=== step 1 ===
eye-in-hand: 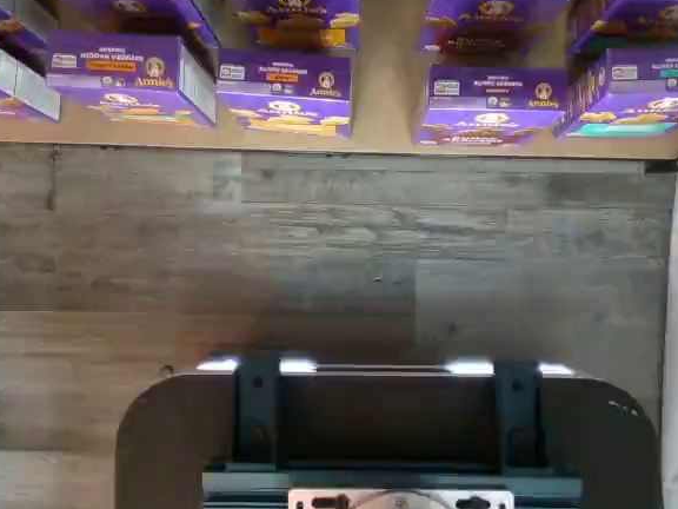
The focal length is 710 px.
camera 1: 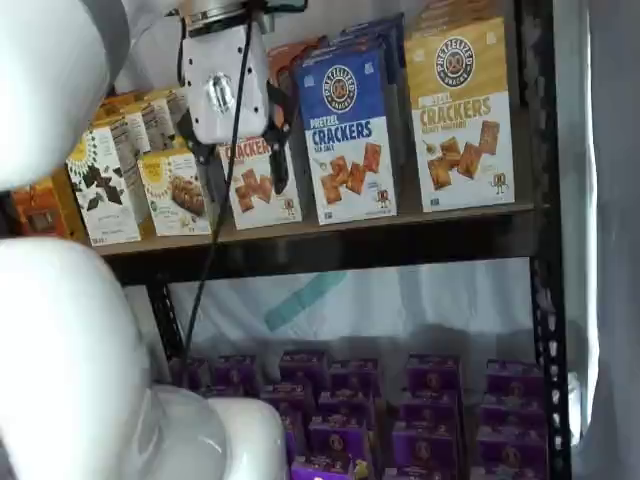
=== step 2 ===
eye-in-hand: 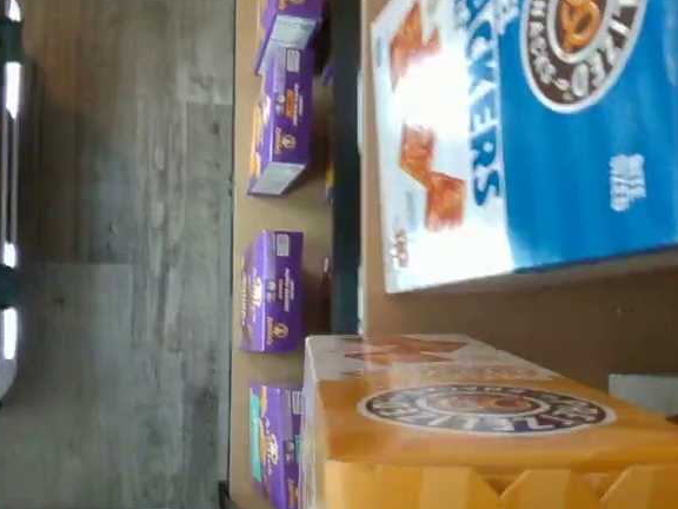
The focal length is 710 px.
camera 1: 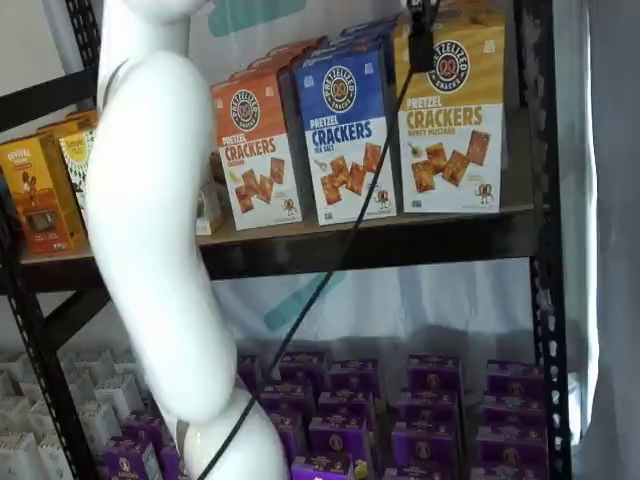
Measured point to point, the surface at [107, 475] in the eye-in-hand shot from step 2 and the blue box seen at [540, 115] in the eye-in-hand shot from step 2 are 93 cm apart.
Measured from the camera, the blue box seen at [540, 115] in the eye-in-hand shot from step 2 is 22 cm away.
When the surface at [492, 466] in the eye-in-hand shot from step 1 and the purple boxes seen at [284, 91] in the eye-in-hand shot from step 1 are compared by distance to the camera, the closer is the surface at [492, 466] in the eye-in-hand shot from step 1.
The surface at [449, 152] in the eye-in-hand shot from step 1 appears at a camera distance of 95 cm.
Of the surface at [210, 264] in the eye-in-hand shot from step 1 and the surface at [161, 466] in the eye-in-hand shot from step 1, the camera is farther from the surface at [210, 264] in the eye-in-hand shot from step 1.
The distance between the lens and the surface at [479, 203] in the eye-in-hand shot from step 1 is 100 cm.
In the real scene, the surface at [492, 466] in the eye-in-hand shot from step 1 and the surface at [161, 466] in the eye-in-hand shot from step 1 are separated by 31 cm, point to point.
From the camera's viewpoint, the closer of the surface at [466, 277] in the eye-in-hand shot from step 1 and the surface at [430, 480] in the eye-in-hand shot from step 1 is the surface at [430, 480] in the eye-in-hand shot from step 1.
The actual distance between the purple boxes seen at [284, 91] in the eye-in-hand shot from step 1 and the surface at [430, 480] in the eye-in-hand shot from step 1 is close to 41 cm.
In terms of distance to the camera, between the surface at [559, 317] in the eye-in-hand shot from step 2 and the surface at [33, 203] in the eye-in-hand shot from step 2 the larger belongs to the surface at [33, 203] in the eye-in-hand shot from step 2.
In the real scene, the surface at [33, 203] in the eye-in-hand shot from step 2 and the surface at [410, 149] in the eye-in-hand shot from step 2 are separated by 84 cm, point to point.
